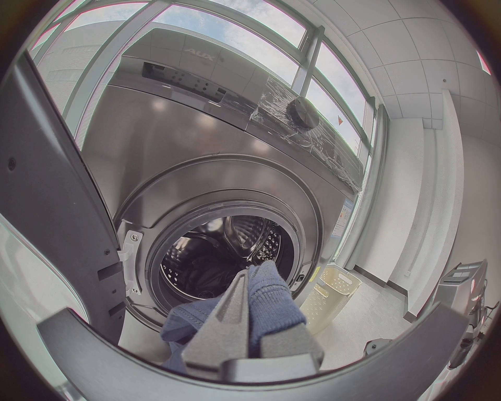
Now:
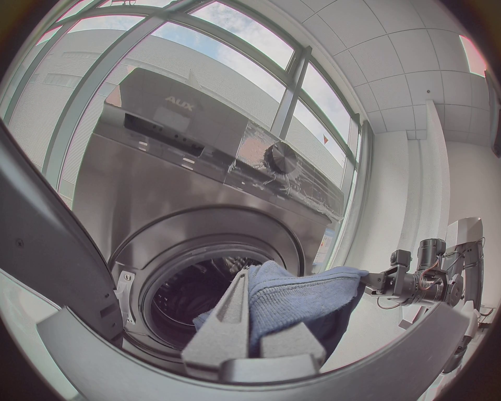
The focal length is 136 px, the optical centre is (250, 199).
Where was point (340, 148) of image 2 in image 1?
[354, 131]
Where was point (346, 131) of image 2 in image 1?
[361, 114]
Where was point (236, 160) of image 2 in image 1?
[258, 108]
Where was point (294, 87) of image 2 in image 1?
[308, 65]
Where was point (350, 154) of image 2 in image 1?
[365, 138]
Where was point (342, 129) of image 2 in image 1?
[357, 112]
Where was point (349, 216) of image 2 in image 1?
[362, 201]
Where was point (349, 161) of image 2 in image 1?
[364, 145]
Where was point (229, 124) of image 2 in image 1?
[250, 76]
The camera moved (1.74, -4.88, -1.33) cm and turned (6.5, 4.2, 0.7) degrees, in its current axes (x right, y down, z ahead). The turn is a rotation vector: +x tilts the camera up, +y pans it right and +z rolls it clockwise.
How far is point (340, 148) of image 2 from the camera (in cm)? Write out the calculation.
Same point in image 1: (354, 131)
Lens distortion: too large to triangulate
Depth by eye ≈ 171.2 cm
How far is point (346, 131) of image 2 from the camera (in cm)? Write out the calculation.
Same point in image 1: (361, 114)
Lens distortion: too large to triangulate
Depth by eye ≈ 176.7 cm
